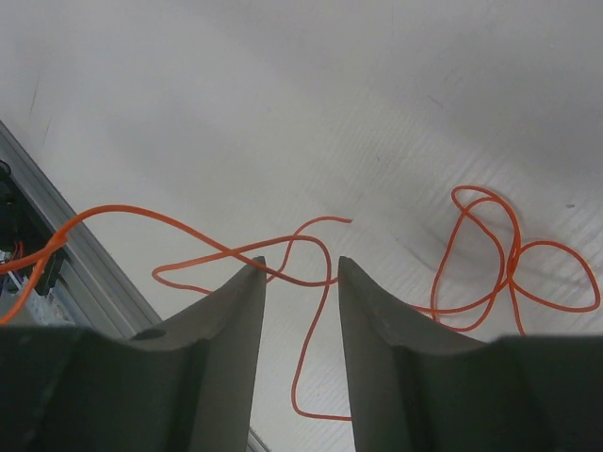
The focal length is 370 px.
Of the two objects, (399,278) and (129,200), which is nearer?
(399,278)

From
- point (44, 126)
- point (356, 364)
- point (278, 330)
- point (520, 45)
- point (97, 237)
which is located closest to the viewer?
point (356, 364)

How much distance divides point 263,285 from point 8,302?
49.4 cm

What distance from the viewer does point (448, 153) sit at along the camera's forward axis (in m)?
0.20

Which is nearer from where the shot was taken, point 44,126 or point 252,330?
point 252,330

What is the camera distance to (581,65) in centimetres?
16.7

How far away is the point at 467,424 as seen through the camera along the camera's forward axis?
0.143 ft

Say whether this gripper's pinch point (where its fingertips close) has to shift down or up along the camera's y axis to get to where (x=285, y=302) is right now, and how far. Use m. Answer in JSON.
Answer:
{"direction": "down", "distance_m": 0.033}

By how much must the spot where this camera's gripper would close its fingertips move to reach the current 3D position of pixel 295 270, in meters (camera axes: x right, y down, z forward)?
(-0.004, 0.010, 0.103)

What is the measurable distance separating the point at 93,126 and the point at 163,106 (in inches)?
4.00

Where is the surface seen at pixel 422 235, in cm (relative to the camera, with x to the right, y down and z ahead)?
(6.8, 0.3, 20.8)

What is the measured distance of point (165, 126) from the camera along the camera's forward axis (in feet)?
1.00

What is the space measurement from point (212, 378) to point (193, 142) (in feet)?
0.83

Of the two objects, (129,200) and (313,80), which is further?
(129,200)

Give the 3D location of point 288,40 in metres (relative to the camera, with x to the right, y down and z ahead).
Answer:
(-0.009, -0.126, 0.242)

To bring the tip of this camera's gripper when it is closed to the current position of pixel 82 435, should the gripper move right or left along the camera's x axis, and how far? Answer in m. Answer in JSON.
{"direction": "left", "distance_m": 0.020}

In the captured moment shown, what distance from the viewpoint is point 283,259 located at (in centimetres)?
25.6

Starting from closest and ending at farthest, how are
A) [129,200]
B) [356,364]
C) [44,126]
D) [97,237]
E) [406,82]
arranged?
[356,364] < [406,82] < [129,200] < [97,237] < [44,126]

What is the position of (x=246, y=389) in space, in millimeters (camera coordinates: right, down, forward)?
(-17, 48, 110)

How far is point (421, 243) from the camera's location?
209 millimetres

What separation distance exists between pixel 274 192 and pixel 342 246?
62mm

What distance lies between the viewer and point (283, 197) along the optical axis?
0.25 meters

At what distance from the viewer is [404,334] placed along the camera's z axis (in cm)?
7.7

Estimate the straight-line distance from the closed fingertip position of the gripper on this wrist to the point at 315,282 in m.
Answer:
0.10

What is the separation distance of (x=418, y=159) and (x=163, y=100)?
0.714 ft

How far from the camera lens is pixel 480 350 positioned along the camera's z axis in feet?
0.13

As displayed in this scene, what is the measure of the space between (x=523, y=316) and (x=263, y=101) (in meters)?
0.21
